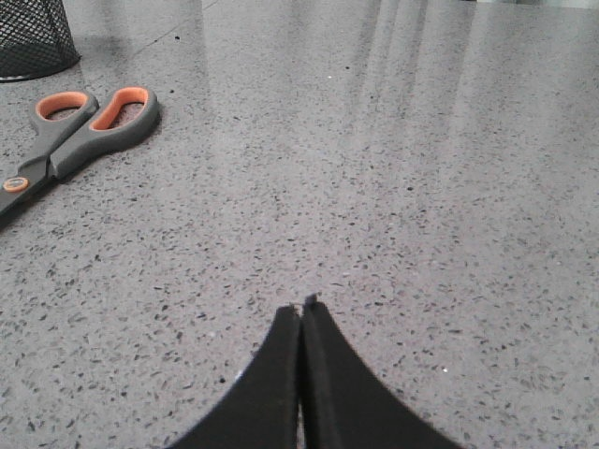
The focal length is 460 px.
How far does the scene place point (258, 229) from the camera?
215 millimetres

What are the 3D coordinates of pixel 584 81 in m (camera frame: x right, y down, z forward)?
(0.220, -0.104, 0.361)

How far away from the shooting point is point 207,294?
0.601 feet

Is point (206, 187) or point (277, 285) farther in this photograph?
point (206, 187)

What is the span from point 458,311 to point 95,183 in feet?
0.62

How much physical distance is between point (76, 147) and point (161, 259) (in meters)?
0.10

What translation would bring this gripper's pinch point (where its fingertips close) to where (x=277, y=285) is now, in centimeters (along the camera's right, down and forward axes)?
(-1.1, -0.3, 6.9)

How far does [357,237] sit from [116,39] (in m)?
0.35

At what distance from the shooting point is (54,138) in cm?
26.0

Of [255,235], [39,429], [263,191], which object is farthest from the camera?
[263,191]

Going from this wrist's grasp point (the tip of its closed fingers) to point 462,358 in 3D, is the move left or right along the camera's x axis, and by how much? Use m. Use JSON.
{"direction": "right", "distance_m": 0.055}

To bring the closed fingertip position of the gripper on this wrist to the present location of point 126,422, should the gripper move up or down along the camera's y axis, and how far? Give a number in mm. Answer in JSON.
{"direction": "down", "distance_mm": 32}

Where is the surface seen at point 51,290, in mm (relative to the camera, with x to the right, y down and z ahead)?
(-100, 30, 184)

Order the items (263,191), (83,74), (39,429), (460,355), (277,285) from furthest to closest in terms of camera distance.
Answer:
(83,74) > (263,191) > (277,285) > (460,355) > (39,429)

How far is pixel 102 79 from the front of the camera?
1.175 feet

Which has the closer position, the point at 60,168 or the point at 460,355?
the point at 460,355

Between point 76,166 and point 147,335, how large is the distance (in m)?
0.13

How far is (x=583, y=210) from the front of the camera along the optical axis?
8.96 inches

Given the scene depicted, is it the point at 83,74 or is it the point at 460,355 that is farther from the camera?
the point at 83,74

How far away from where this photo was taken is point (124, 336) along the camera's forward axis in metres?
0.17

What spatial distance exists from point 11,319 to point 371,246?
5.73 inches

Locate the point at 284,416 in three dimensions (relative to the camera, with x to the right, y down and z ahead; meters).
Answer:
(-0.003, 0.030, 0.068)

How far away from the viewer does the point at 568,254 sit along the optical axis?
0.663ft

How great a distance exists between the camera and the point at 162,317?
17.4 cm

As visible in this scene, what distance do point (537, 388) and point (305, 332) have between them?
99 mm

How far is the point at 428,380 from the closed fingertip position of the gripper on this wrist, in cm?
5.9

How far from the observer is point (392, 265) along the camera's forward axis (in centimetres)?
19.7
